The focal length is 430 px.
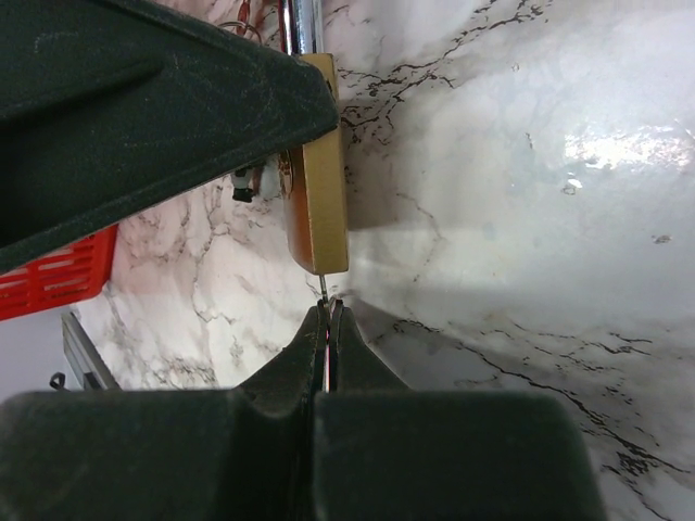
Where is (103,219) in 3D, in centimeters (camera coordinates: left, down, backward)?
(4.7, -0.8, -8.0)

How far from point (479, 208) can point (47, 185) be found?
0.325 ft

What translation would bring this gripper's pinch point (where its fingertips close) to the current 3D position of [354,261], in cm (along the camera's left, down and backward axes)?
(-0.8, -2.0, -0.5)

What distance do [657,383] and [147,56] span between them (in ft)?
0.401

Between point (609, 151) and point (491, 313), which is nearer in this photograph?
point (609, 151)

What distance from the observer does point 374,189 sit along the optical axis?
14.3 centimetres

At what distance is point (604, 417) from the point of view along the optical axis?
9.6 centimetres

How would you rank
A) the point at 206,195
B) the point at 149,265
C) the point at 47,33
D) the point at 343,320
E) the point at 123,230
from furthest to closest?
the point at 123,230, the point at 149,265, the point at 206,195, the point at 343,320, the point at 47,33

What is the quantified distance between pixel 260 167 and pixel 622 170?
0.147m

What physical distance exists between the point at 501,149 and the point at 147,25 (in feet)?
0.276

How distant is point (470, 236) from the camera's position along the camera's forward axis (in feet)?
0.385

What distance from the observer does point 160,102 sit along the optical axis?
8.5 cm

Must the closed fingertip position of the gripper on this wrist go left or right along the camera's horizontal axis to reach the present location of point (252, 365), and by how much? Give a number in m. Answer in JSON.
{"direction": "left", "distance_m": 0.044}

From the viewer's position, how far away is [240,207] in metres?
0.213

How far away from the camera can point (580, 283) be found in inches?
3.82

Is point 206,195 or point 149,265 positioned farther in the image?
point 149,265

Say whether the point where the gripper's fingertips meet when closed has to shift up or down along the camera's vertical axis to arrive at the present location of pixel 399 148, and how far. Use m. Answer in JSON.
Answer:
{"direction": "up", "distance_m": 0.056}

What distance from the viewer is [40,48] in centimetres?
7.8

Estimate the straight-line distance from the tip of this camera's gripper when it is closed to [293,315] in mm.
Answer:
42

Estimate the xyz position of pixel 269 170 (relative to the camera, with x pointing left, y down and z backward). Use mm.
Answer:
(36, -41, -190)

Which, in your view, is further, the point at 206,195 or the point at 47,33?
the point at 206,195

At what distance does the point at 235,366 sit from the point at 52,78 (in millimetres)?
181

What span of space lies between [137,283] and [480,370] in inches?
12.93

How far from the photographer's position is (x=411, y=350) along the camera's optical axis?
0.137m

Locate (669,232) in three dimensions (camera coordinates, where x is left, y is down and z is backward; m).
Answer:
(-0.063, -0.006, -0.084)

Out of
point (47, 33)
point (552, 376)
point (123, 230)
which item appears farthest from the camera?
point (123, 230)

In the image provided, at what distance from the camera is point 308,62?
95mm
